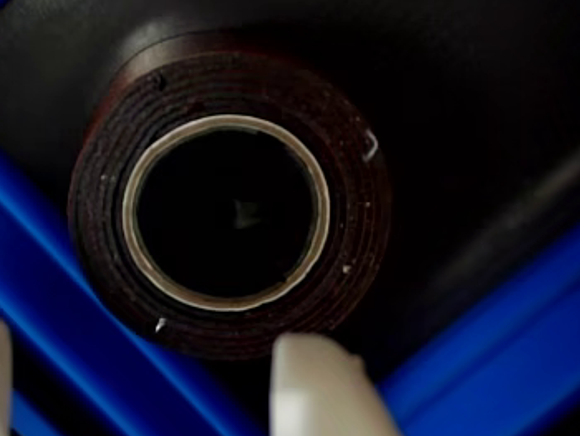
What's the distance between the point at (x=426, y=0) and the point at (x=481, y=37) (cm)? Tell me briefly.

Around 2.6cm, point to point.

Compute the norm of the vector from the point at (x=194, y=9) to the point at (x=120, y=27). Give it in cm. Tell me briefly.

Around 2.9cm.

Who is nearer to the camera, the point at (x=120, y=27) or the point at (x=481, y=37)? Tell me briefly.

The point at (x=120, y=27), by the look of it.

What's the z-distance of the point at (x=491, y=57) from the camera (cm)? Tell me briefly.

The depth is 18.5cm.

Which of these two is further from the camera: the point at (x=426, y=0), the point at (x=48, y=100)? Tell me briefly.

The point at (x=426, y=0) sits farther back.

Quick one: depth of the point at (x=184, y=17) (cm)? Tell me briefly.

Depth: 15.8cm.

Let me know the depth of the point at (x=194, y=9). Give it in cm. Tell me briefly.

I'd estimate 15.9cm.

